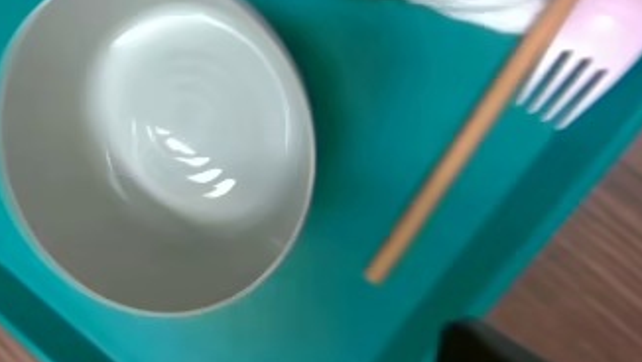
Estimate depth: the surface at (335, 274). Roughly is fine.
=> 0.26 m
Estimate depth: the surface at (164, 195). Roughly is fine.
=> 0.26 m
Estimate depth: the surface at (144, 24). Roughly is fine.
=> 0.25 m
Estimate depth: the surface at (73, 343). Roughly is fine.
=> 0.28 m
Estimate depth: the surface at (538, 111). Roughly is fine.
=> 0.24 m
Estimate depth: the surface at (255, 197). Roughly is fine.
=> 0.25 m
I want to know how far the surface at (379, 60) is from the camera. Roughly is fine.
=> 0.24 m
